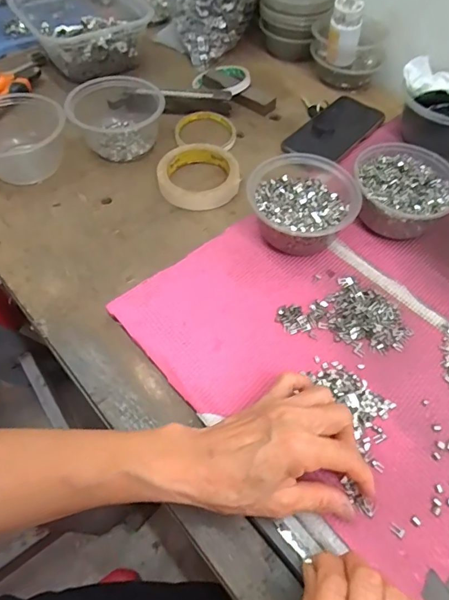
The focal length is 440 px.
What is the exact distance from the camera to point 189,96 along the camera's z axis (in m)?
0.602

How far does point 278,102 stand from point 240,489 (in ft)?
1.757

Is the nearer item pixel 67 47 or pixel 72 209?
pixel 72 209

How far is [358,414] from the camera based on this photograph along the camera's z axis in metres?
0.371

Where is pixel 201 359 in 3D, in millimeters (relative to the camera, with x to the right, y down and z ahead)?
(-20, 53, 405)

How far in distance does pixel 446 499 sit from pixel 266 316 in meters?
0.211

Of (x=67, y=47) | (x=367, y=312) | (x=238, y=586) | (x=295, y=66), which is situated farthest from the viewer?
(x=295, y=66)

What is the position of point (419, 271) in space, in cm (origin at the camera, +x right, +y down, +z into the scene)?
(21.0, -3.1, 45.5)

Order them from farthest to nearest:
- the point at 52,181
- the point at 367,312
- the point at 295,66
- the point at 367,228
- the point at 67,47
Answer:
the point at 295,66, the point at 67,47, the point at 52,181, the point at 367,228, the point at 367,312

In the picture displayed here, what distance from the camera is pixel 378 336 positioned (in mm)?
412

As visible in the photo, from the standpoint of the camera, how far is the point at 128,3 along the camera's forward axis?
2.461ft

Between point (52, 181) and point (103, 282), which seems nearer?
point (103, 282)

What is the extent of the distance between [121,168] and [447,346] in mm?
428

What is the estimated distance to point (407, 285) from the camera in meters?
0.446

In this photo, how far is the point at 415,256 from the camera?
467mm

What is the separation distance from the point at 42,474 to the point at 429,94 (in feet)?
1.895

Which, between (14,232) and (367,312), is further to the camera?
(14,232)

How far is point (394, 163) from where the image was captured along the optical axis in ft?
1.593

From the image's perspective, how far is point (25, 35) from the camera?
2.346 ft

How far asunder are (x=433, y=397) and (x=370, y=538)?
0.427ft

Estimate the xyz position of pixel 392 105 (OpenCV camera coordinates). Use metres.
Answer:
(0.265, -0.307, 0.657)

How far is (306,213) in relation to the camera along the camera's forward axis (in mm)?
461

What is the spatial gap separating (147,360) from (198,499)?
154 millimetres
